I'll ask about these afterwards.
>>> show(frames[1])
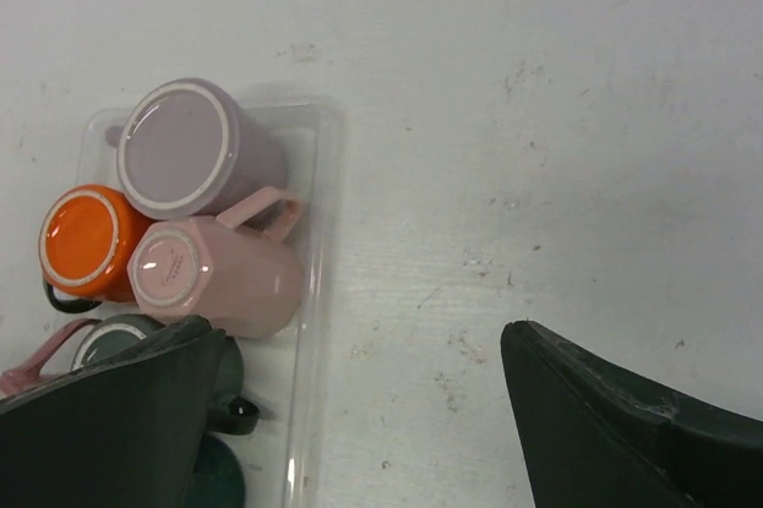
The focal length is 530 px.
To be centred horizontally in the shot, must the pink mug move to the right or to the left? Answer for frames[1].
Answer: Right
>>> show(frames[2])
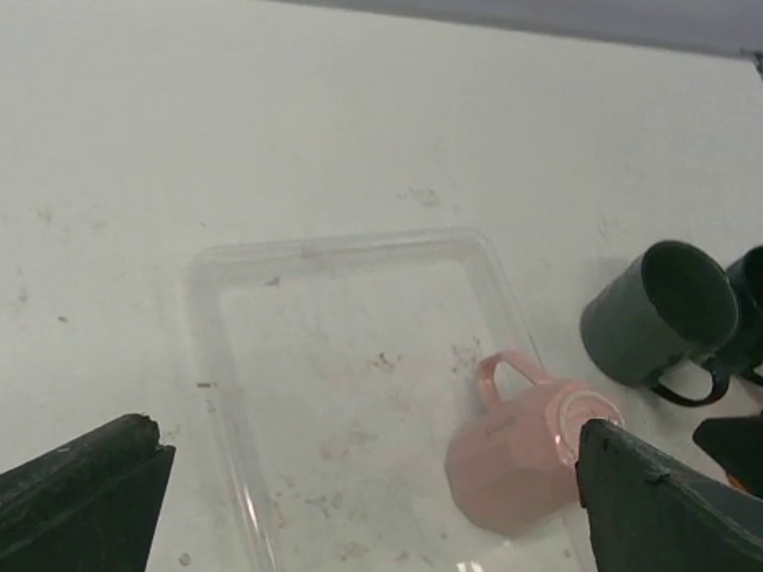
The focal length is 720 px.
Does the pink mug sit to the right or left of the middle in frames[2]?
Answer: Right
